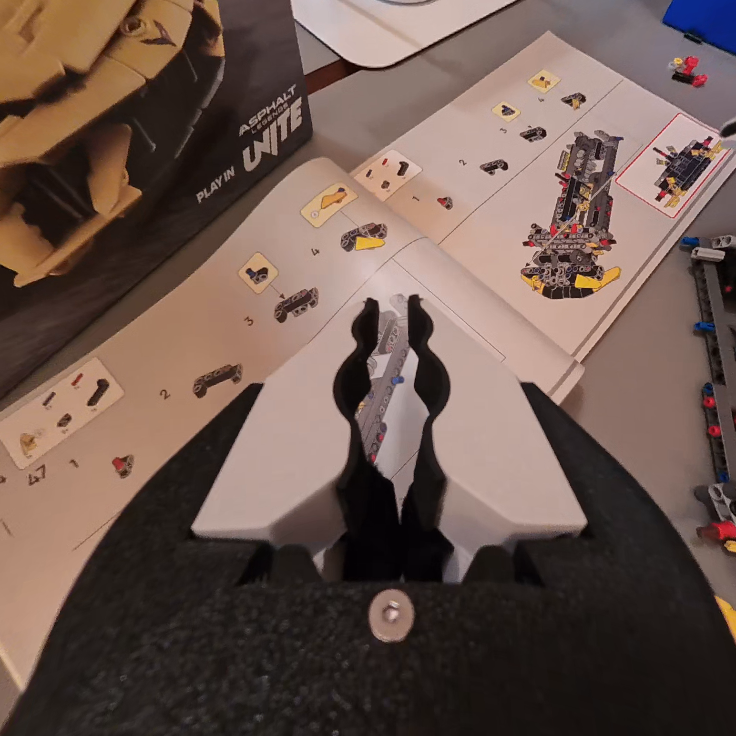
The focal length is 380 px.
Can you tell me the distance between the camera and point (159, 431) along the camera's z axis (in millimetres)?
203

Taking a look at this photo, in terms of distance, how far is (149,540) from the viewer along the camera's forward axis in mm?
66

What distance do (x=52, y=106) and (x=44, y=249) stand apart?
6.0 cm

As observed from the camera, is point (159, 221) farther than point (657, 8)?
No

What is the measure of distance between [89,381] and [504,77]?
36.0cm

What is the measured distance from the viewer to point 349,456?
7.8cm

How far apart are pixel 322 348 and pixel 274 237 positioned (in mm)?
129

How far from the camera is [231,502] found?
2.80 inches

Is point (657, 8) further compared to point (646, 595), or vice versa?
point (657, 8)

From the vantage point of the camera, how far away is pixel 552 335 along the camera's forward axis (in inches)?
8.49

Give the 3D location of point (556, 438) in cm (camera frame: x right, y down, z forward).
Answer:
(4.0, 1.5, 7.9)

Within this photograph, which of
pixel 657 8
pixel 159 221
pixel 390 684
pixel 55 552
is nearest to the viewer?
pixel 390 684

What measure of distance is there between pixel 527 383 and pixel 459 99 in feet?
0.941

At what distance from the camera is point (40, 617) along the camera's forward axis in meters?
0.179

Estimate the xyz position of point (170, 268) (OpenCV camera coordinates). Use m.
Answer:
(-0.116, -0.060, 0.236)

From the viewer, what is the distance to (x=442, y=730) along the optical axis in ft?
0.139

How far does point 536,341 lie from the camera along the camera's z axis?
181mm

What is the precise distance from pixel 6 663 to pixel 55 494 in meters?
0.064

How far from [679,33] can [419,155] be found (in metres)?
0.305

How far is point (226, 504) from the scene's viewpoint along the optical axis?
0.233 feet

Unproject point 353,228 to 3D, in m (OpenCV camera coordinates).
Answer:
(-0.007, -0.076, 0.204)

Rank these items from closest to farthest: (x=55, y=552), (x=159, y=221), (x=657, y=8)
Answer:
(x=55, y=552)
(x=159, y=221)
(x=657, y=8)
